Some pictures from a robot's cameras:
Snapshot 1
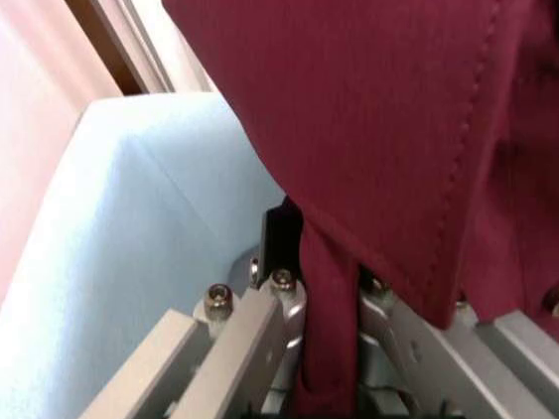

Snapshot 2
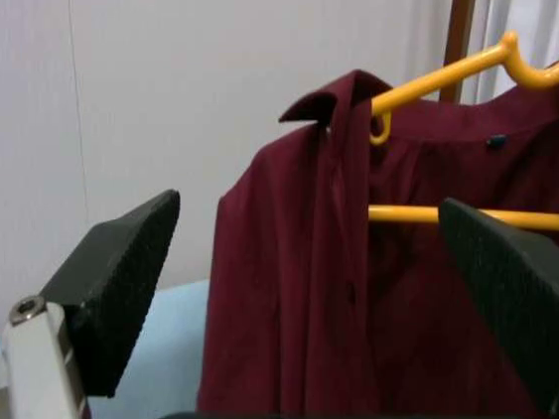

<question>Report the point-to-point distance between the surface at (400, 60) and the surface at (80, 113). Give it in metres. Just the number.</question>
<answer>0.717</answer>
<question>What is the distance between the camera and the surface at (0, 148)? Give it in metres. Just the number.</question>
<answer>0.417</answer>
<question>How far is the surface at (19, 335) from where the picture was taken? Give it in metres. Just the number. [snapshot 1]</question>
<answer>0.355</answer>
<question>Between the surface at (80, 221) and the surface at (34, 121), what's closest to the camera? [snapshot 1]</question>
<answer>surface at (80, 221)</answer>
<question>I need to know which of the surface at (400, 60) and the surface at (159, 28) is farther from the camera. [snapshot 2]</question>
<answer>surface at (400, 60)</answer>
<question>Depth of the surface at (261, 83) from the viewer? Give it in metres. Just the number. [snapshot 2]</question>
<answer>0.614</answer>
